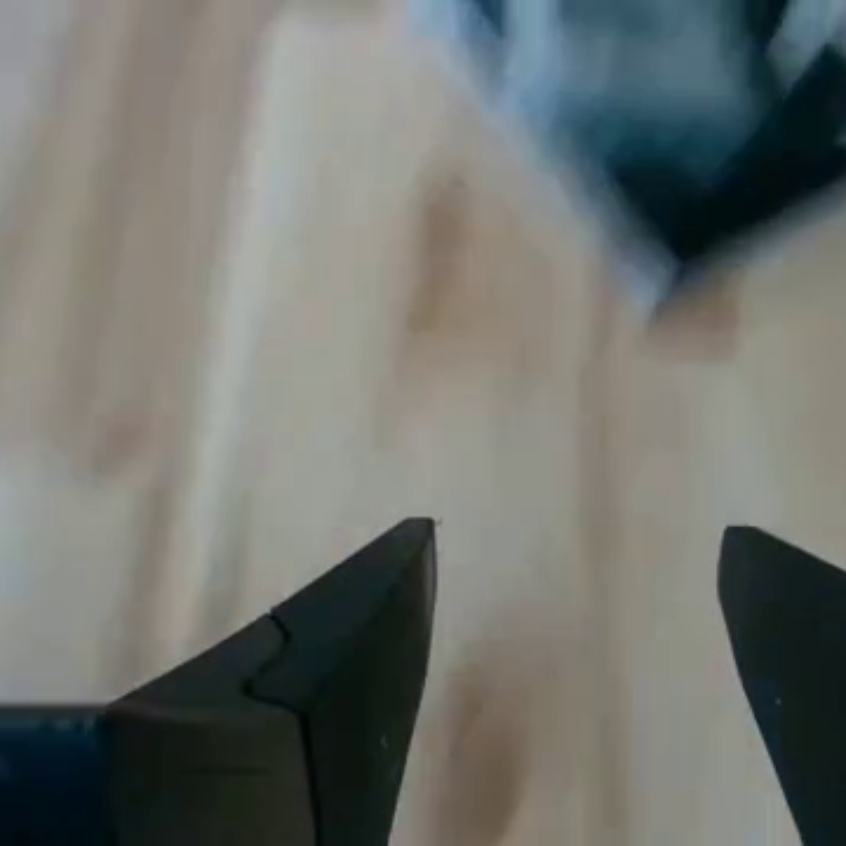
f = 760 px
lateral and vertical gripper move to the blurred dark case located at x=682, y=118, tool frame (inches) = 1.4 right, then 2.6 up
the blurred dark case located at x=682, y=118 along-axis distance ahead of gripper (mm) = 148
